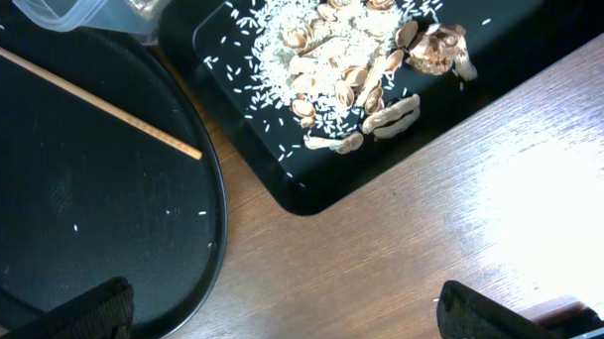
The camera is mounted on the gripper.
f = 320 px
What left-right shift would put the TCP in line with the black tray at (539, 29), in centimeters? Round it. right: 18
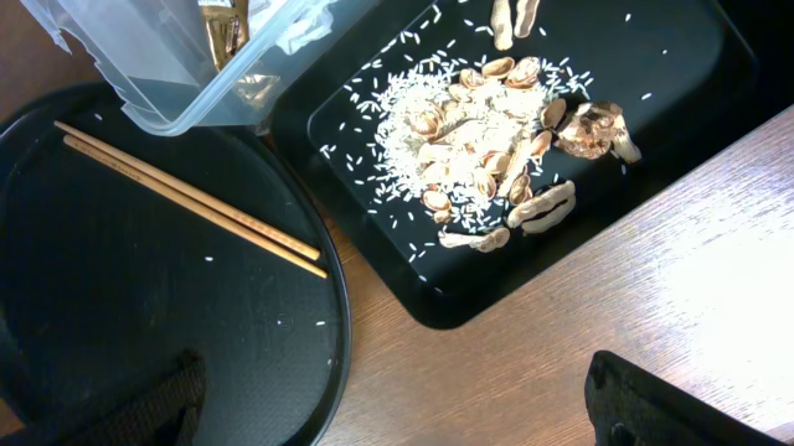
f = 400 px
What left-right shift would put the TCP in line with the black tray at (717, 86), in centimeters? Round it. right: 20
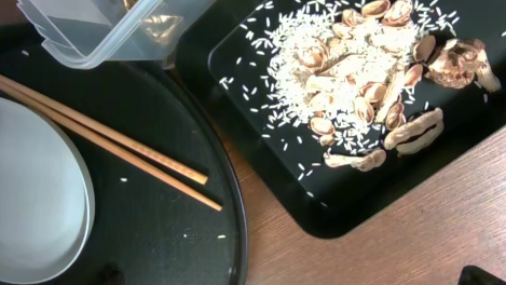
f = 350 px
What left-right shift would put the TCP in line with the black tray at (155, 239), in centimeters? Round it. left: 13
